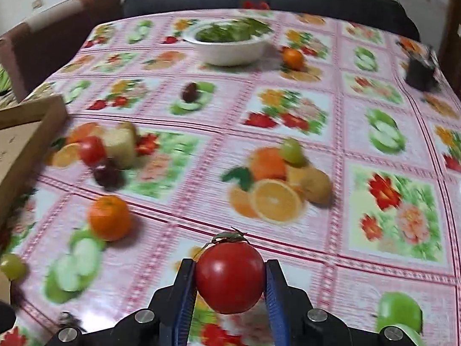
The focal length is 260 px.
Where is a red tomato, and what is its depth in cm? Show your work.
Location: (230, 277)
Endpoints: (200, 296), (258, 253)
Size in pixels = √((258 − 200)² + (296 − 253)²) = 72 px
Actual size ≈ 3.2 cm
Distance from the camera = focal length × actual size / size in pixels = 260 × 3.2 / 72 = 11.6 cm
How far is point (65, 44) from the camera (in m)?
1.16
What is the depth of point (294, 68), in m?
0.37
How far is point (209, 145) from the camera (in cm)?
26.5
